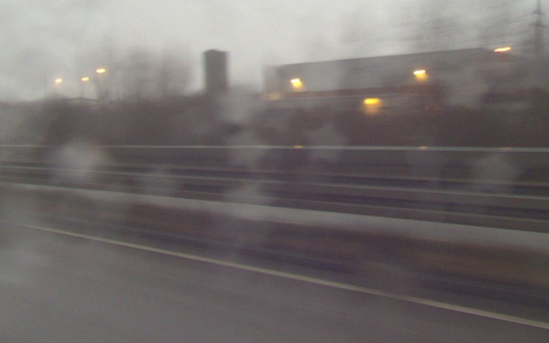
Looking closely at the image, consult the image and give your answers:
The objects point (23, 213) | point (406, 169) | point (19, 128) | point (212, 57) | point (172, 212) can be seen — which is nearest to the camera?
point (406, 169)

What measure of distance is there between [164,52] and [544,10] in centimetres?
1956

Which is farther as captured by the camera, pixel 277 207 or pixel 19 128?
pixel 19 128

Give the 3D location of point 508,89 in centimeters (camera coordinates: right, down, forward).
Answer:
(789, -268, 2041)

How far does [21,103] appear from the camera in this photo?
47.9 m

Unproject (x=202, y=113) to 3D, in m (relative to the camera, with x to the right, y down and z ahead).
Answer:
(-3.48, -2.75, 29.86)

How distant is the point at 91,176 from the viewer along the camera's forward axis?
10519 mm

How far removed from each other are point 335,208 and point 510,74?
53.2ft

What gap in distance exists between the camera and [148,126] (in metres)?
32.4

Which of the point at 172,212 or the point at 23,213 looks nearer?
the point at 172,212

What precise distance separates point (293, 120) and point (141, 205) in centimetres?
1830

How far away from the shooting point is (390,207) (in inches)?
257

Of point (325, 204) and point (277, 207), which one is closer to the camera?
point (325, 204)

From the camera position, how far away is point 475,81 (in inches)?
847

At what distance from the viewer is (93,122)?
39.6m

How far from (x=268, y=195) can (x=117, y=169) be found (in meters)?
3.81

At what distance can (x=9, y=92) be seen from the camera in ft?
157

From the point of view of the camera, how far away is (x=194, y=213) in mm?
10578

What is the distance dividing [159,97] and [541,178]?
27804 mm

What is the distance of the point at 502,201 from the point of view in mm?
5736

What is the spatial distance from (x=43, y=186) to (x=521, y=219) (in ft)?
30.1

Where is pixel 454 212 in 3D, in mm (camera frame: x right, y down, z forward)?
(1773, 388, 6043)

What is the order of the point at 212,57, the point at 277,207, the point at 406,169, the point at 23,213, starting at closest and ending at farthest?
the point at 406,169 < the point at 277,207 < the point at 23,213 < the point at 212,57
